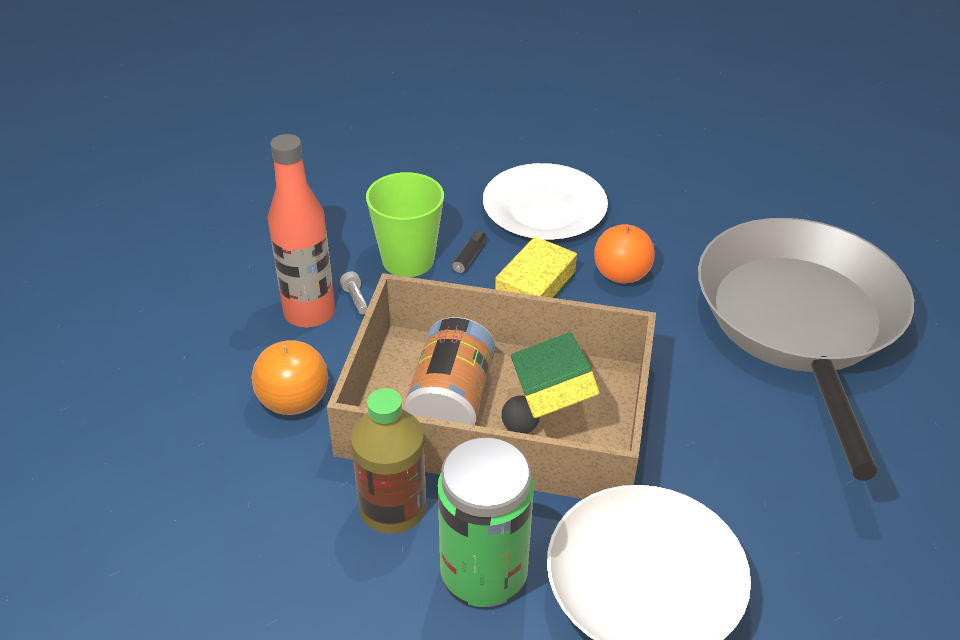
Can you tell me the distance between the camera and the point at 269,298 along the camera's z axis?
123.0 centimetres

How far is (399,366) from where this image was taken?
1.148 m

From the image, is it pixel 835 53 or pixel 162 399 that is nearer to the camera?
pixel 162 399

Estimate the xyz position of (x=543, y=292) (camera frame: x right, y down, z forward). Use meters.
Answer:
(0.072, -0.031, 1.191)

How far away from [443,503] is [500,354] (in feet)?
1.071

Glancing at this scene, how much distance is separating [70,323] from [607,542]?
658 millimetres

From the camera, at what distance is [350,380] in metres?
1.054

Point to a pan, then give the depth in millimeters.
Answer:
(808, 306), 1222 millimeters

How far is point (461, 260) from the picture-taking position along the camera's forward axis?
1255 mm

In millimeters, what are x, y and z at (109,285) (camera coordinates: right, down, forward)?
(-440, -41, 1244)

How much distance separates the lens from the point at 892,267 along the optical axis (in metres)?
1.216

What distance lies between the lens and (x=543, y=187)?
4.543 feet

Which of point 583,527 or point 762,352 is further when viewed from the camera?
point 762,352

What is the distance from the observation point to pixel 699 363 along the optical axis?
116.0cm

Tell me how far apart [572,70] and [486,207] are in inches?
15.35

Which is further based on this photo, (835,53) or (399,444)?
(835,53)

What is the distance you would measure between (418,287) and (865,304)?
1.722ft

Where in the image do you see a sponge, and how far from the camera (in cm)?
[554,375], 101.4 cm

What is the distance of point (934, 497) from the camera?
3.381 ft
